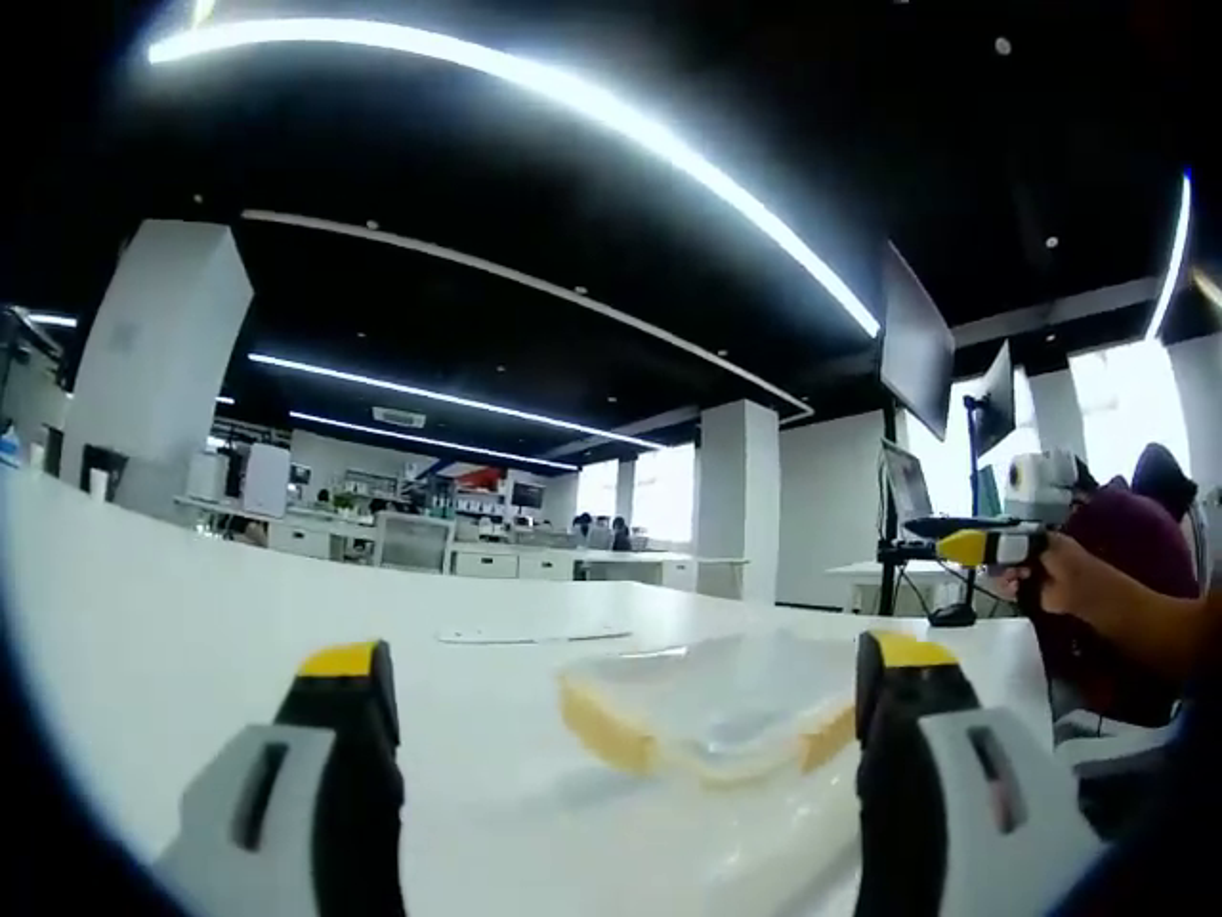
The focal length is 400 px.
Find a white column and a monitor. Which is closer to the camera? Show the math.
White column: at (739, 438), depth: about 460.7 cm
Monitor: at (919, 342), depth: about 77.6 cm
Compare the depths: 77.6 < 460.7
Closer: monitor
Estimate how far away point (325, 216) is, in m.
1.89
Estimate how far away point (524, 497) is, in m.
5.57
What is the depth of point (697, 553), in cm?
475.9
